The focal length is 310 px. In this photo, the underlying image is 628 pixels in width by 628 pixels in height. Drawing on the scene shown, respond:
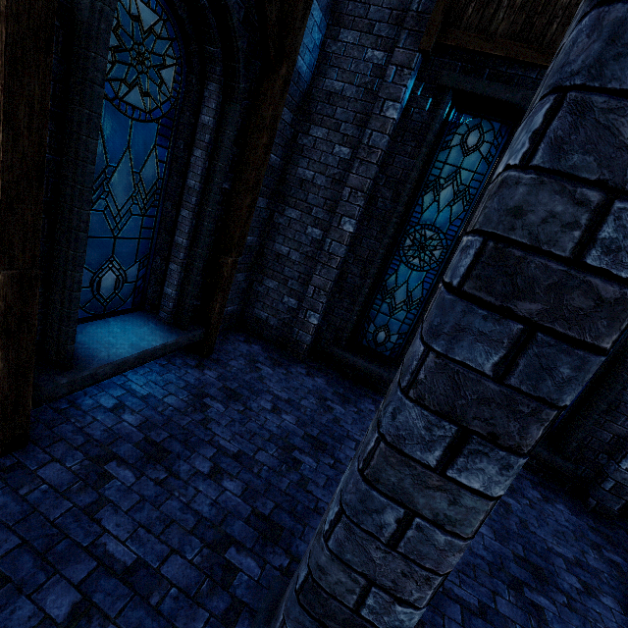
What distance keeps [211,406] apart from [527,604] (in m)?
4.33

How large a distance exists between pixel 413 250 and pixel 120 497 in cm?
562

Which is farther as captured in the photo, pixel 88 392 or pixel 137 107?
pixel 88 392

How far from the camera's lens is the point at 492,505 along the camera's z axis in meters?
1.13

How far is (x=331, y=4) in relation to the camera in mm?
5195

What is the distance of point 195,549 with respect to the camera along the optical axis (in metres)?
2.78

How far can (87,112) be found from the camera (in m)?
2.52

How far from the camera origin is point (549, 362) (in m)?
0.96

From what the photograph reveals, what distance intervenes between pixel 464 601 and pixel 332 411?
111 inches

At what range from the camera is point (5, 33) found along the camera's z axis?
71.8 inches

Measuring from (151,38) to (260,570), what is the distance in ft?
17.6

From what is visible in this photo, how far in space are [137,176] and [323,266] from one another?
3.35 meters

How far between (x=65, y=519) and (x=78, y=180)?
2.88 m

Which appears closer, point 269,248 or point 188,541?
point 188,541

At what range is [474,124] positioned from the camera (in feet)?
17.3

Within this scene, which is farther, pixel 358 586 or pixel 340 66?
pixel 340 66

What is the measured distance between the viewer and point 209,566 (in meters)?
2.70

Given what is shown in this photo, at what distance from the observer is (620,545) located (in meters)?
4.82

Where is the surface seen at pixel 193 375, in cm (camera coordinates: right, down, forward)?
(-191, 98, 500)

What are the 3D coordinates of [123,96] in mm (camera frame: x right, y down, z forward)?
(-2016, -2296, 3316)

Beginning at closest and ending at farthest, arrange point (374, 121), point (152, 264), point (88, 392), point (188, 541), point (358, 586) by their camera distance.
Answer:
point (358, 586) < point (188, 541) < point (88, 392) < point (152, 264) < point (374, 121)

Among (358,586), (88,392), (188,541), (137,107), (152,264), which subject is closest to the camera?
(358,586)

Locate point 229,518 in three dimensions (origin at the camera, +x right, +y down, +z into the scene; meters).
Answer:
(-0.85, 2.04, 3.13)
